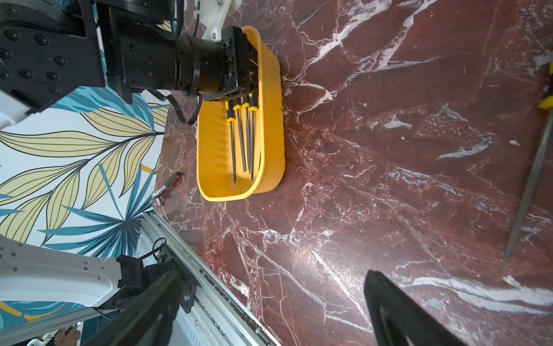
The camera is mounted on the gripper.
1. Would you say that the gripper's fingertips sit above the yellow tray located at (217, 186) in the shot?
no
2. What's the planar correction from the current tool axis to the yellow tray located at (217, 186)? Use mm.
102 mm to the left, 97 mm down
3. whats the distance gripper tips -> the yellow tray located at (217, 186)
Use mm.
approx. 284 mm
